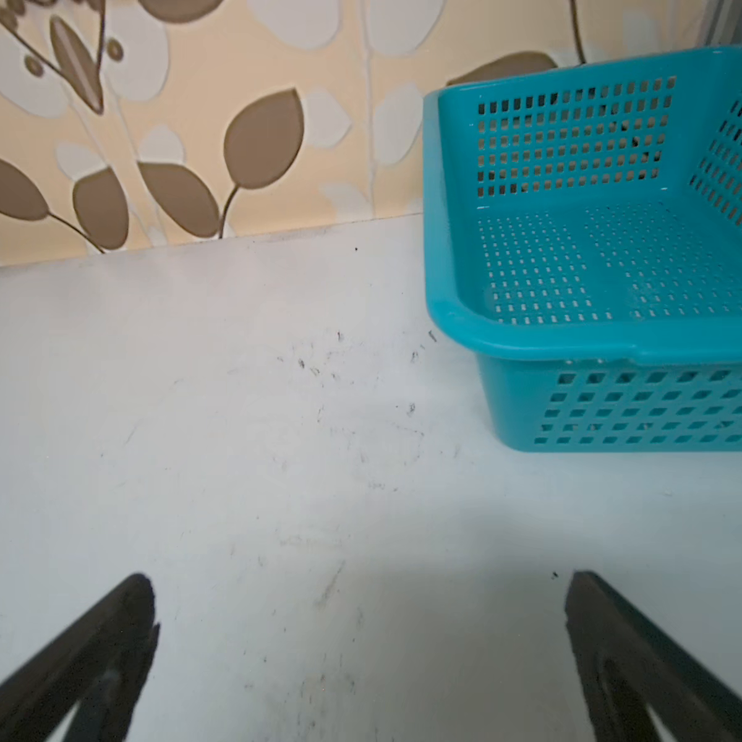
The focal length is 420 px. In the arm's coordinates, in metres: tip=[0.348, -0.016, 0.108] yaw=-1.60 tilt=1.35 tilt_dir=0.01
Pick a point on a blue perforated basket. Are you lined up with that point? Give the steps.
Blue perforated basket: pixel (459, 320)
Going straight down, the gripper lands at: (391, 724)
Error right in the image ~ 0.042 m
Error up in the image ~ 0.099 m
Image right, in the arm's axes = (cos(yaw), sin(yaw)) = (cos(-1.60), sin(-1.60)) = (-0.029, -1.000)
Image up, in the arm's axes = (-sin(yaw), cos(yaw)) = (1.000, -0.029)
Move = error right * image right + error up * image up = 0.042 * (-0.029, -1.000) + 0.099 * (1.000, -0.029) = (0.098, -0.045) m
New position = tip + move = (0.348, -0.016) + (0.098, -0.045) = (0.446, -0.061) m
Distance to move = sqrt(0.098**2 + (-0.045)**2) = 0.108 m
Lined up (within 0.02 m)? 0.108 >= 0.02, so no
